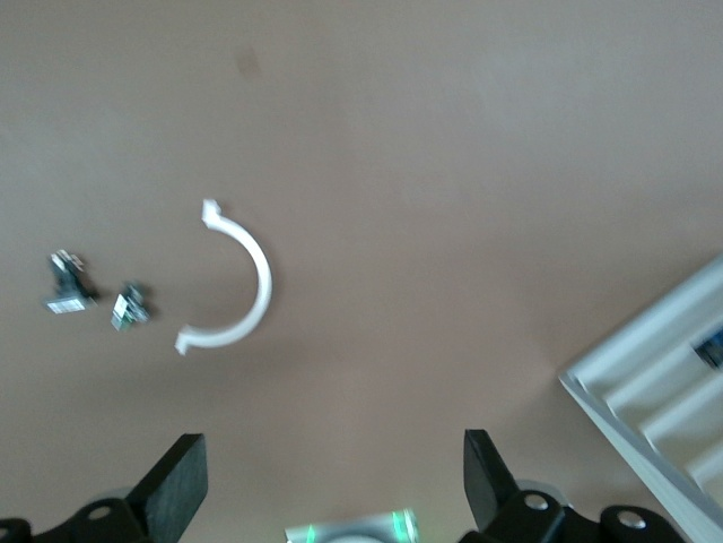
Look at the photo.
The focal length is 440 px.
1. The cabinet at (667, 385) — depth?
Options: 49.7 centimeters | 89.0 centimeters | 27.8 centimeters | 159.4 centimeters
49.7 centimeters
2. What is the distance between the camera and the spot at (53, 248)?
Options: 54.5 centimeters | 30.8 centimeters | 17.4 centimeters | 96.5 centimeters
54.5 centimeters
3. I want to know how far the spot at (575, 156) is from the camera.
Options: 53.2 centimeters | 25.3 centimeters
53.2 centimeters
